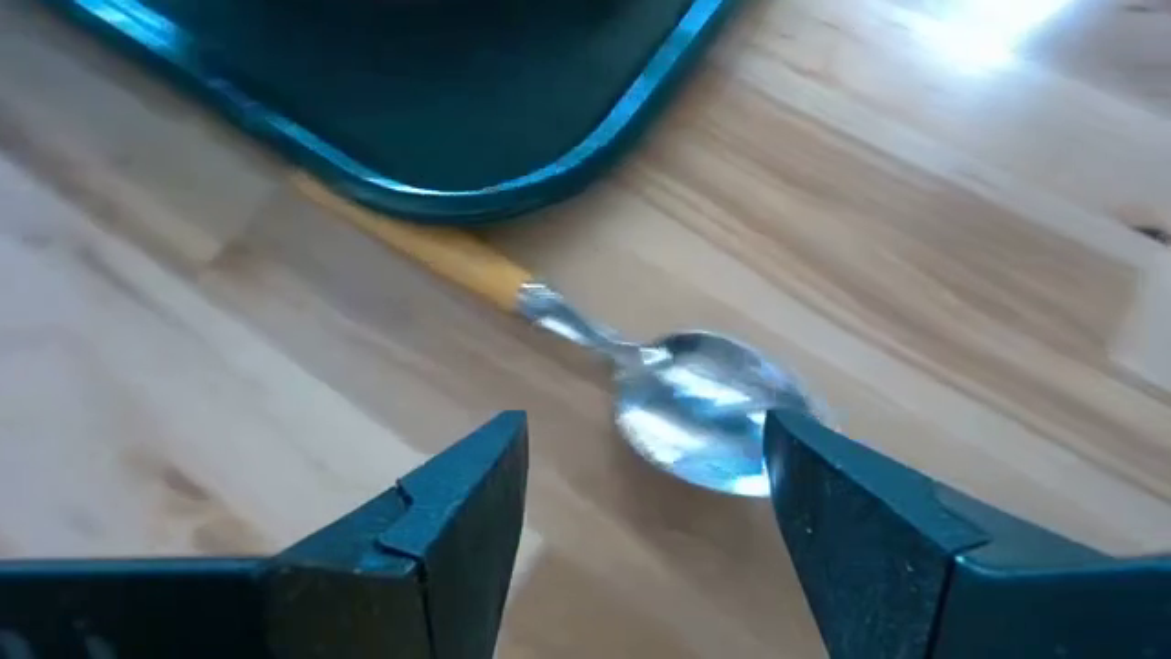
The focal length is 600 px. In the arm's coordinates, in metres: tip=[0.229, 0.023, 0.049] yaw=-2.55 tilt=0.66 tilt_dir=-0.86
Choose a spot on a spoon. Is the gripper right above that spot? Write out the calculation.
Spoon: pixel (698, 383)
Spot straight below the gripper: (654, 462)
Gap right in the picture ~ 0.014 m
Gap up in the picture ~ 0.022 m
Picture right, in the arm's axes = (cos(yaw), sin(yaw)) = (cos(-2.55), sin(-2.55)) = (-0.830, -0.558)
Picture up, in the arm's axes = (-sin(yaw), cos(yaw)) = (0.558, -0.830)
Move = gap right * picture right + gap up * picture up = 0.014 * (-0.830, -0.558) + 0.022 * (0.558, -0.830) = (0.001, -0.026) m
Target = tip + move = (0.229, 0.023) + (0.001, -0.026) = (0.230, -0.003) m
Distance to move = sqrt(0.001**2 + (-0.026)**2) = 0.026 m
Lined up (within 0.02 m)? 0.026 >= 0.02, so no
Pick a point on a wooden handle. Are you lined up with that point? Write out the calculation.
Wooden handle: pixel (458, 257)
Spot straight below the gripper: (654, 462)
Gap right in the picture ~ -0.062 m
Gap up in the picture ~ 0.066 m
Picture right, in the arm's axes = (cos(yaw), sin(yaw)) = (cos(-2.55), sin(-2.55)) = (-0.830, -0.558)
Picture up, in the arm's axes = (-sin(yaw), cos(yaw)) = (0.558, -0.830)
Move = gap right * picture right + gap up * picture up = -0.062 * (-0.830, -0.558) + 0.066 * (0.558, -0.830) = (0.088, -0.020) m
Target = tip + move = (0.229, 0.023) + (0.088, -0.020) = (0.317, 0.003) m
Distance to move = sqrt(0.088**2 + (-0.020)**2) = 0.090 m
Lined up (within 0.02 m)? 0.090 >= 0.02, so no
